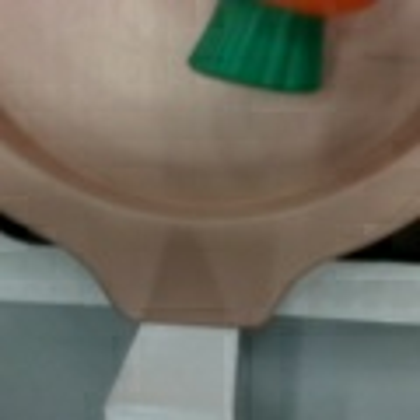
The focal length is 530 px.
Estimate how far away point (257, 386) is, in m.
0.159
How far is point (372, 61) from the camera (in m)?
0.094
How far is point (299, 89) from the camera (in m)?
0.076
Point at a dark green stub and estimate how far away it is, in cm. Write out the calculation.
Pixel: (250, 43)
Edge pixels: (207, 32), (319, 60)
Apparent size = √((319 - 207)² + (60 - 32)²) = 115 px
Physical size ≈ 1.7 cm
Depth = focal length · physical size / apparent size = 530 · 1.7 / 115 = 7.8 cm
